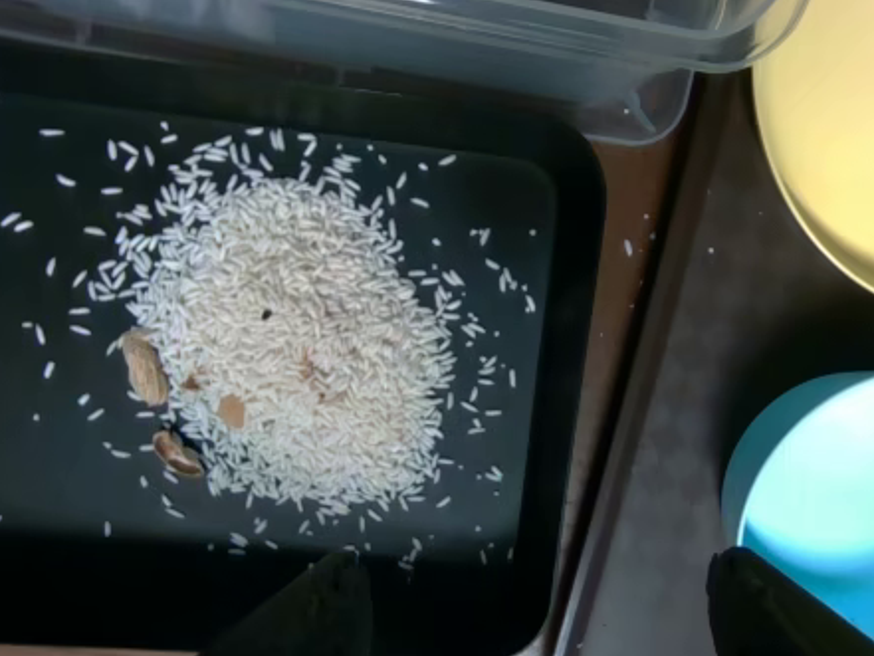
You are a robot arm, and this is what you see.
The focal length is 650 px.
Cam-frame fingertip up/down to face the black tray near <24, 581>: down
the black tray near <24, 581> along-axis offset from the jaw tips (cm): 10.6
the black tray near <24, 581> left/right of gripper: left
